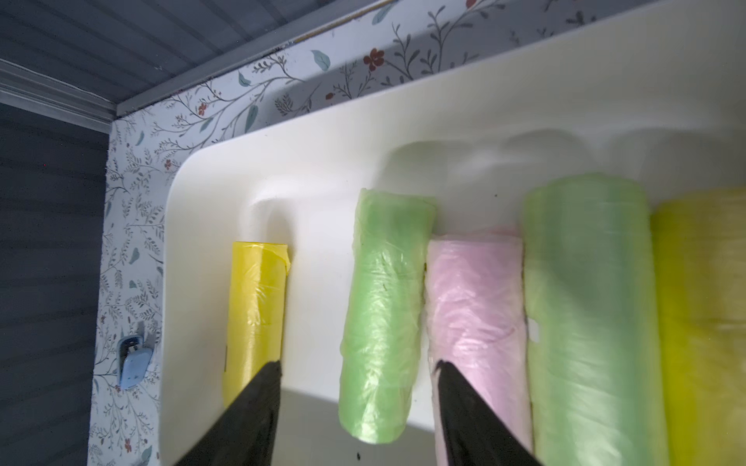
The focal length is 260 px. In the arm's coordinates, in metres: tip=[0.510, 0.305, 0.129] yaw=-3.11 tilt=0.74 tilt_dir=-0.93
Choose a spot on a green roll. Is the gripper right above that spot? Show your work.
Green roll: pixel (383, 306)
Going straight down, the gripper lands at: (410, 339)
Gap right in the image: about -0.014 m
Gap up in the image: about 0.016 m
Image right, in the arm's axes = (cos(yaw), sin(yaw)) = (cos(-3.11), sin(-3.11)) = (-1.000, -0.032)
Image up, in the arm's axes = (-sin(yaw), cos(yaw)) = (0.032, -1.000)
Move = gap right * image right + gap up * image up = -0.014 * (-1.000, -0.032) + 0.016 * (0.032, -1.000) = (0.015, -0.016) m
Goal = tip + move = (0.510, 0.305) + (0.015, -0.016) = (0.525, 0.289) m
Length of the move = sqrt(0.015^2 + (-0.016)^2) = 0.022 m
Lined up (within 0.02 m)? 0.022 >= 0.02, so no
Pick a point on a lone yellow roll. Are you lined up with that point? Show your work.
Lone yellow roll: pixel (256, 302)
Going straight down, the gripper lands at: (410, 339)
Gap right in the image: about -0.130 m
Gap up in the image: about 0.009 m
Image right, in the arm's axes = (cos(yaw), sin(yaw)) = (cos(-3.11), sin(-3.11)) = (-1.000, -0.032)
Image up, in the arm's axes = (-sin(yaw), cos(yaw)) = (0.032, -1.000)
Move = gap right * image right + gap up * image up = -0.130 * (-1.000, -0.032) + 0.009 * (0.032, -1.000) = (0.130, -0.005) m
Goal = tip + move = (0.510, 0.305) + (0.130, -0.005) = (0.640, 0.300) m
Length of the move = sqrt(0.130^2 + (-0.005)^2) = 0.130 m
Lined up (within 0.02 m)? 0.130 >= 0.02, so no
